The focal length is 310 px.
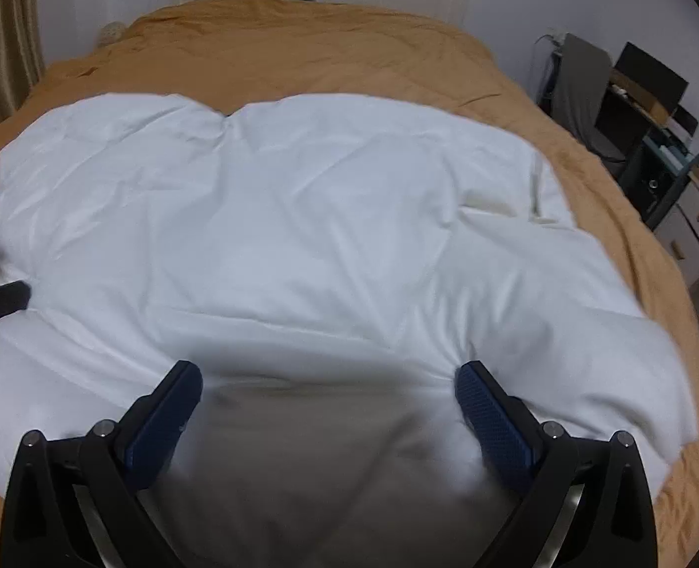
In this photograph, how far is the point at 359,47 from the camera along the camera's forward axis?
2.226ft

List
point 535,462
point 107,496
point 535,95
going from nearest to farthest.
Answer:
point 107,496, point 535,462, point 535,95

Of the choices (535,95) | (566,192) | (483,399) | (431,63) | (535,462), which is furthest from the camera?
(535,95)

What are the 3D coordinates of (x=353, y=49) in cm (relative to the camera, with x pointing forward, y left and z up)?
(66.5, -2.4, 63.4)

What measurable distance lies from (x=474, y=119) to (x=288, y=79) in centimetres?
34.8

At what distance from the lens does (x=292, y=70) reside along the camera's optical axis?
0.51 metres

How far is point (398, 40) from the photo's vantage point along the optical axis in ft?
2.62

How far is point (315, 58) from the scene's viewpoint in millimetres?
573

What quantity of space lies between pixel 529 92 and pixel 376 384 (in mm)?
2074

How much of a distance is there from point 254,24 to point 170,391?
1241 millimetres

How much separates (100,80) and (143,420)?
2.915ft

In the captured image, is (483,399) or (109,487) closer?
(109,487)

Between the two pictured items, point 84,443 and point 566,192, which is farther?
point 566,192

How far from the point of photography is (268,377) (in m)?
0.13

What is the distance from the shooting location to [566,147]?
51.3 cm

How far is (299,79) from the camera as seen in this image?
47.3 cm

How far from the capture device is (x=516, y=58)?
47.60 inches

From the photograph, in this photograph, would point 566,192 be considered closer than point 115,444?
No

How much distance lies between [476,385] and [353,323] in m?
0.06

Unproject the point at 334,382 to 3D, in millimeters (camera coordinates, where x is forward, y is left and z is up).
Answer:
(127, 6, -42)

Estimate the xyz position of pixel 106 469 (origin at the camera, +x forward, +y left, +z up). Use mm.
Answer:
(41, 51, -40)

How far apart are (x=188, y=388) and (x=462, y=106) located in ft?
2.10

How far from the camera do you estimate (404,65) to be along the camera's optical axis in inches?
24.65
